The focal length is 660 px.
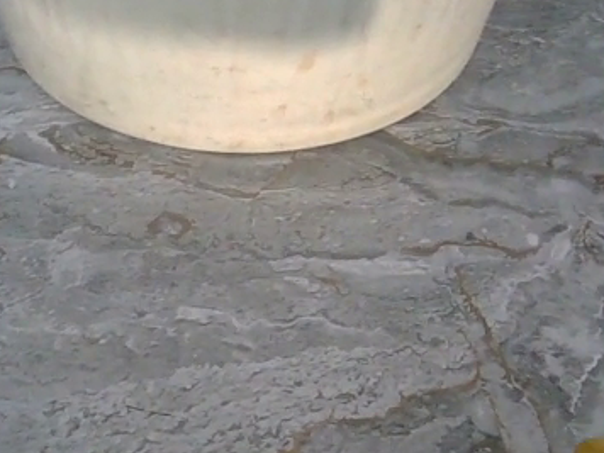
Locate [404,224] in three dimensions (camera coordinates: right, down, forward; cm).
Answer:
(3.5, -0.1, 23.3)

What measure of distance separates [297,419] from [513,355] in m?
0.069

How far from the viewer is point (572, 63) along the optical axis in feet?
0.982

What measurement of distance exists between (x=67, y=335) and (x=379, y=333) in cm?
9.5

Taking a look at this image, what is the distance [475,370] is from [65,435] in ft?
0.391

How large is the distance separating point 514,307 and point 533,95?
108 millimetres

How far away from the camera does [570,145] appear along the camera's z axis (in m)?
0.266

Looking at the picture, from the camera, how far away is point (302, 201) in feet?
0.774

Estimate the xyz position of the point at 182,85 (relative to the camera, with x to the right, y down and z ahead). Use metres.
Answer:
(-0.039, -0.046, 0.212)

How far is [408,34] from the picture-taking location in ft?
0.697

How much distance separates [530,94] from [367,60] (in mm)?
102

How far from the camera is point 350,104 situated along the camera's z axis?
23.0 cm

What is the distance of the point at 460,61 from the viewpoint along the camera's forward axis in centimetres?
27.1

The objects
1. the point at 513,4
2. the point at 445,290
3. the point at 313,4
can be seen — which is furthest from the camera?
the point at 513,4

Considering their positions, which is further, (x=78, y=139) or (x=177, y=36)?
(x=78, y=139)

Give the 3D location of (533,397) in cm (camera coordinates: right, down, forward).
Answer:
(6.6, 4.9, 19.7)

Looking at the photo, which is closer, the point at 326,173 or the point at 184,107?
the point at 184,107

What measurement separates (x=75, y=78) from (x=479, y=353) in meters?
0.164

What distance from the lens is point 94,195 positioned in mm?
229

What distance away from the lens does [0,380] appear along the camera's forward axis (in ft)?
0.602

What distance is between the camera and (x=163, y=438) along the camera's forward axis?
0.178 m

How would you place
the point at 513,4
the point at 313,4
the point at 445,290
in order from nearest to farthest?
the point at 313,4 < the point at 445,290 < the point at 513,4

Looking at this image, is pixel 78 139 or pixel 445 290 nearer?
pixel 445 290
